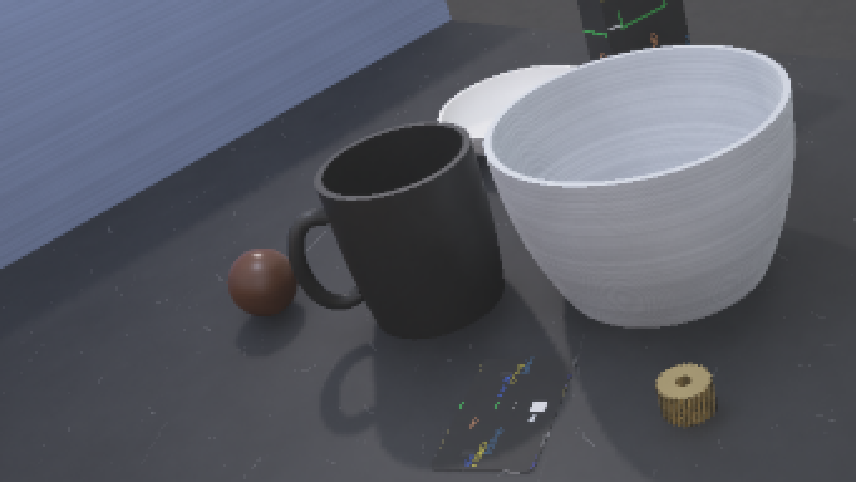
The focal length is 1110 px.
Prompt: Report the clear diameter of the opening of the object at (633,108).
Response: 157 mm

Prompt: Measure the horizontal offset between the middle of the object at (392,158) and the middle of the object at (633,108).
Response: 138 mm

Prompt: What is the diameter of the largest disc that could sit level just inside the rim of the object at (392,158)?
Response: 82 mm

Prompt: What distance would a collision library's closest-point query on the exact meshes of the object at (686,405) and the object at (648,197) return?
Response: 46 mm

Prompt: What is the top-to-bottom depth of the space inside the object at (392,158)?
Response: 88 mm

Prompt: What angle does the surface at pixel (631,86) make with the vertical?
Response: 4 deg

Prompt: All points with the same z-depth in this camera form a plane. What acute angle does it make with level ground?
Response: 62 deg

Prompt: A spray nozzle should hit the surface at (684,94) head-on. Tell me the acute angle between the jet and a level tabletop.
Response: 6 deg

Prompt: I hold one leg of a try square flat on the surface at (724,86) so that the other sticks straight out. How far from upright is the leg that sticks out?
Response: 85 deg

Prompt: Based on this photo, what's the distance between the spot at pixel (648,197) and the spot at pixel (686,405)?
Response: 99 mm

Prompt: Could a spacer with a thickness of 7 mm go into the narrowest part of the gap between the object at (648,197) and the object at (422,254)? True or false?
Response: True

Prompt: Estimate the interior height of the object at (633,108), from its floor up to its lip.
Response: 99 mm

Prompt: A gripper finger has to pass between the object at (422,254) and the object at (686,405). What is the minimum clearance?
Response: 141 mm

